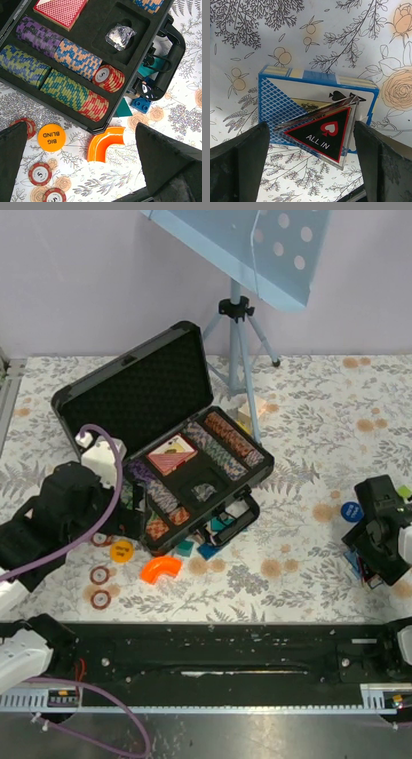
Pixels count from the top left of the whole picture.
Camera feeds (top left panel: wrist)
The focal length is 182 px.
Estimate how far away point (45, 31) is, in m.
0.267
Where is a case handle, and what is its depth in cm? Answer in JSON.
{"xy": [172, 55], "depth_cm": 31.8}
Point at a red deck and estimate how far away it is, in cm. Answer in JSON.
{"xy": [60, 11], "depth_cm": 28.1}
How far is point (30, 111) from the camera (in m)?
0.320
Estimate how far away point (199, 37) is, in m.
0.370
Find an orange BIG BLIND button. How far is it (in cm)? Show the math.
Location: (51, 137)
Edge pixels: (51, 124), (51, 152)
Span in pixels = 152 - 124 = 28 px
True span ≈ 4.9 cm
Distance from the camera = focal length · true span / span in pixels = 182 · 4.9 / 28 = 31.9 cm
